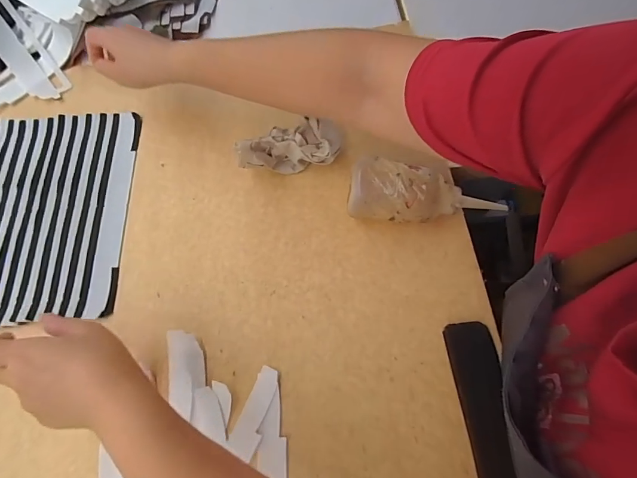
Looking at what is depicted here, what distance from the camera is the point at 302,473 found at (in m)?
0.329

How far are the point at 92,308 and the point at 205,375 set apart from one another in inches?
5.68

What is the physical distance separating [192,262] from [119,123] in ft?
0.710

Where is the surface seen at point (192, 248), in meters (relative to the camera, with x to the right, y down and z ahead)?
(-0.142, 0.011, 0.417)

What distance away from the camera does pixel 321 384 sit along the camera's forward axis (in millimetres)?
361

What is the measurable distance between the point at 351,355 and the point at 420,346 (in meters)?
0.070

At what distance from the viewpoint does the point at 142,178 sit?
1.456 feet

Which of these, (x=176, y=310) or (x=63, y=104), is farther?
(x=63, y=104)

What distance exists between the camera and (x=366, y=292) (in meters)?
0.389

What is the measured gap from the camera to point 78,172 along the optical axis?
453 millimetres

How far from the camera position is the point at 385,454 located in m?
0.335

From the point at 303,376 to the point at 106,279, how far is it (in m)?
0.238

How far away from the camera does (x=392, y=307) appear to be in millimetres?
382

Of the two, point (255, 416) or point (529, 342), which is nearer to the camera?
point (529, 342)

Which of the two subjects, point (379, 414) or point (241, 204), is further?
point (241, 204)

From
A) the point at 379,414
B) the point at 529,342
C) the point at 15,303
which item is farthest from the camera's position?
the point at 15,303

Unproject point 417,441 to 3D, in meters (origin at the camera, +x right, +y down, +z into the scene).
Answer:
(0.090, 0.184, 0.336)

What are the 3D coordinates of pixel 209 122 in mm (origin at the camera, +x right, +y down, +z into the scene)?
(-138, -148, 470)

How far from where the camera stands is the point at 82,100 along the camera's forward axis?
18.94 inches

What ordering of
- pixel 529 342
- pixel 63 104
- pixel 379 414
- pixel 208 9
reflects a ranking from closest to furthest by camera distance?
pixel 529 342 < pixel 379 414 < pixel 63 104 < pixel 208 9

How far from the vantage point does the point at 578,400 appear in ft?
0.822

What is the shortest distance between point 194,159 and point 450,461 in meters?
0.420

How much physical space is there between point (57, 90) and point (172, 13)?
0.608ft
